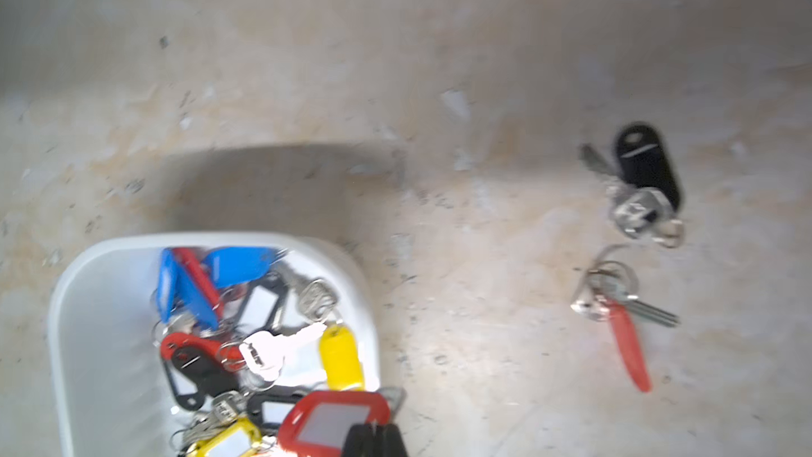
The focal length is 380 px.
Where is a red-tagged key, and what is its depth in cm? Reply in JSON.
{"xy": [624, 330], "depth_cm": 20.6}
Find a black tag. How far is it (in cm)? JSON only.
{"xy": [639, 145], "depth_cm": 19.4}
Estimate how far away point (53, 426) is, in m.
0.28
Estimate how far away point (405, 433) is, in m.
0.23
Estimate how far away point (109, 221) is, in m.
0.25
